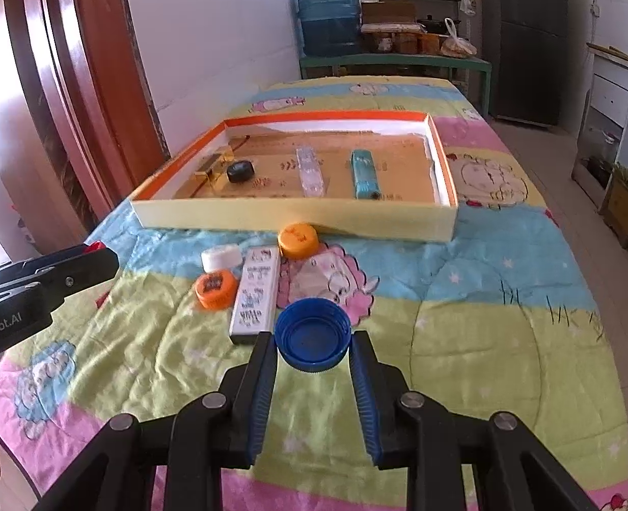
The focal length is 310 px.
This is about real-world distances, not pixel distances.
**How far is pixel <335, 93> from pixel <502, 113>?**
1919 mm

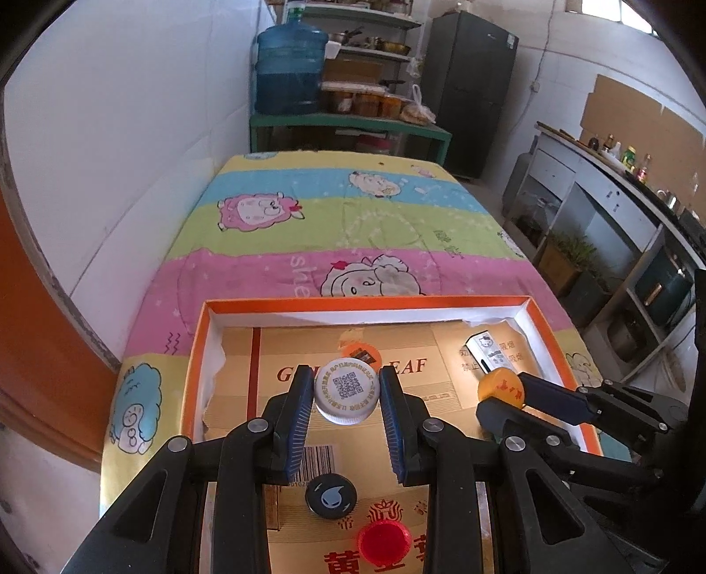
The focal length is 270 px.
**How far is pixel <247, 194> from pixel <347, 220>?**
164 mm

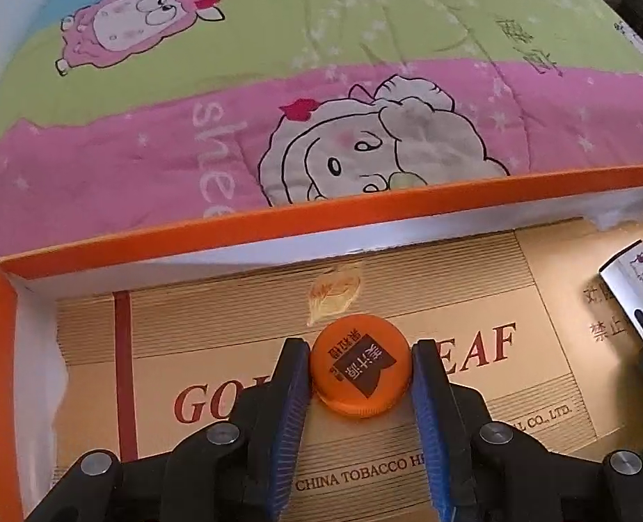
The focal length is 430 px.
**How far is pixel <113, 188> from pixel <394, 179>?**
118 mm

